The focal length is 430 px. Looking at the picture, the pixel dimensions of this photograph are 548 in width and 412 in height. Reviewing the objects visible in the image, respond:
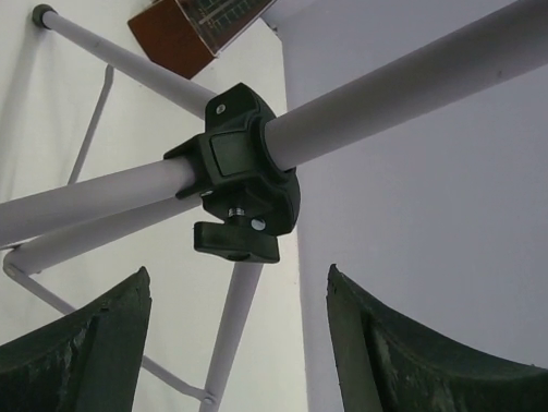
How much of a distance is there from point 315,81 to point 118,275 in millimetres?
539

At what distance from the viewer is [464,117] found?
597 millimetres

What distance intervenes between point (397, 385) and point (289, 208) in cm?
9.3

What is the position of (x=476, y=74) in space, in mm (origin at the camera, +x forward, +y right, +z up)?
(119, 55, 35)

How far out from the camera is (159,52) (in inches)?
19.38

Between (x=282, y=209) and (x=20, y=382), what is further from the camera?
(x=282, y=209)

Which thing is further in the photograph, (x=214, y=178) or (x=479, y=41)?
(x=214, y=178)

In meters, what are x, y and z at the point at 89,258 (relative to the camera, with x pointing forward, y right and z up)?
(0.352, -0.156, -0.045)

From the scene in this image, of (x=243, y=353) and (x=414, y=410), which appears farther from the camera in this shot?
(x=243, y=353)

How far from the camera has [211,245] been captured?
0.140 m

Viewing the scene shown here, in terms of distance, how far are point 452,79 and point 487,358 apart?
78 millimetres

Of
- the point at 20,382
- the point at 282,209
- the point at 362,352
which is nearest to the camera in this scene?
the point at 20,382

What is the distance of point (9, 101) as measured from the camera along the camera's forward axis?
0.334 metres

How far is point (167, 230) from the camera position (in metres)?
0.440

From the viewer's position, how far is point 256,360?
49.9cm

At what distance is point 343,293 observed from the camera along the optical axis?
0.122 metres

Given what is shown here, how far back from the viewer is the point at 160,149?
0.467 metres

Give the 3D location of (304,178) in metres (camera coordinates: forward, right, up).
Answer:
(0.714, 0.050, 0.045)

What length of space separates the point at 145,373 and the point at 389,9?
68.2cm

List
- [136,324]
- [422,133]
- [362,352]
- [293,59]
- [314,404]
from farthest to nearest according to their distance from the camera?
1. [293,59]
2. [422,133]
3. [314,404]
4. [136,324]
5. [362,352]

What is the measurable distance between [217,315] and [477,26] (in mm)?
403

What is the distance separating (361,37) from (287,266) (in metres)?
0.420

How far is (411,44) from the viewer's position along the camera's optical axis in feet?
2.267
